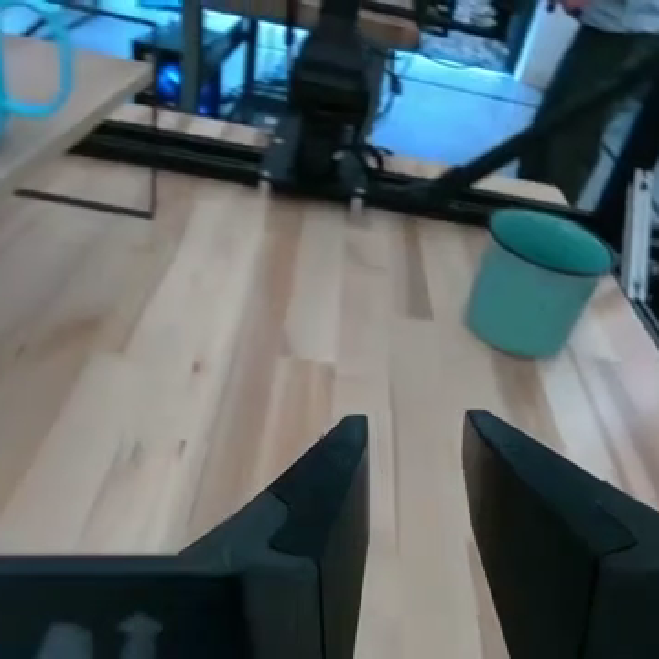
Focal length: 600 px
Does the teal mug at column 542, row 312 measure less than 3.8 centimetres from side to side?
nope
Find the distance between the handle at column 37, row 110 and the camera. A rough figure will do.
roughly 32 centimetres
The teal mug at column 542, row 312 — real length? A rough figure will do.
roughly 13 centimetres
